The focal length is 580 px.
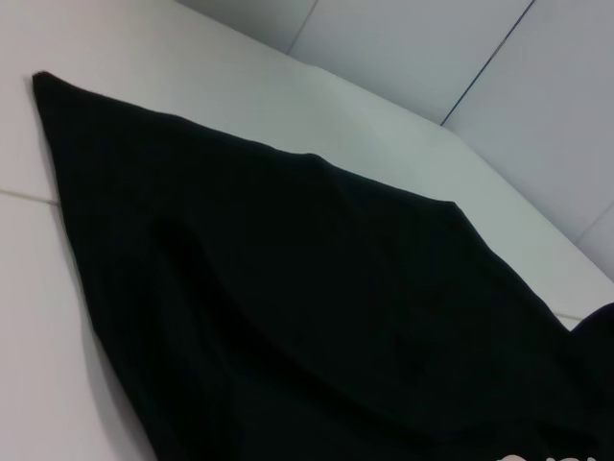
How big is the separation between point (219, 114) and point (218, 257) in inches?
9.27

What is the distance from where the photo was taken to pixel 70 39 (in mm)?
510

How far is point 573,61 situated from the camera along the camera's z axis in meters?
1.03

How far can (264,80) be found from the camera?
2.401ft

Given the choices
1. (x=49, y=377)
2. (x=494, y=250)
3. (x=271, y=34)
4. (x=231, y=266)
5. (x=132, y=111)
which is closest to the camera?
(x=49, y=377)

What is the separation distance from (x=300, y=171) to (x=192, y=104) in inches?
4.65

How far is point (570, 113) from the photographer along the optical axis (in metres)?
1.02

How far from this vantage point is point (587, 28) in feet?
3.32

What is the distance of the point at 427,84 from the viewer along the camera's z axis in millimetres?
1107

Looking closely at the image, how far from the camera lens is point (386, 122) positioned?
2.985 ft

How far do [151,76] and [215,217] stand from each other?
20.9 cm

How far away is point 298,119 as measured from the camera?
683 mm

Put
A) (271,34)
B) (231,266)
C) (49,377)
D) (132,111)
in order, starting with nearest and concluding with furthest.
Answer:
(49,377)
(231,266)
(132,111)
(271,34)

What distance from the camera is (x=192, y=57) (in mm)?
650

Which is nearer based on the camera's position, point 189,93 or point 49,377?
point 49,377

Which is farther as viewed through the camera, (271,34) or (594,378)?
(271,34)

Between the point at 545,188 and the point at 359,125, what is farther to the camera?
the point at 545,188

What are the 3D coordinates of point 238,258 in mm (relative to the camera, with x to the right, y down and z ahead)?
(-40, 16, 377)

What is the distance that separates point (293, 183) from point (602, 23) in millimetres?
764

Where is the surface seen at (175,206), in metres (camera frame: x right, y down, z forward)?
(-0.083, -0.018, 0.388)

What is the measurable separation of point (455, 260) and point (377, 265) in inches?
5.49

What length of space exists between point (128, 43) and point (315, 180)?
8.97 inches

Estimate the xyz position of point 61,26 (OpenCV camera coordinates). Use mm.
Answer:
(-211, -183, 522)
